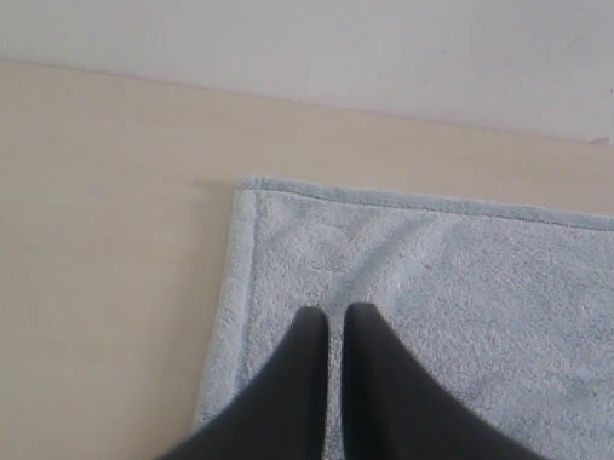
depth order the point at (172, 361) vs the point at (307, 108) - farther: The point at (307, 108).
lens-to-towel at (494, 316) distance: 41 cm.
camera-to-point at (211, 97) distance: 66 cm.
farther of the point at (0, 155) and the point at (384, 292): The point at (0, 155).
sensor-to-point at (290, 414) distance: 8 cm.
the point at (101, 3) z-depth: 62 cm.
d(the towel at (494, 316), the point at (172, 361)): 22 cm.
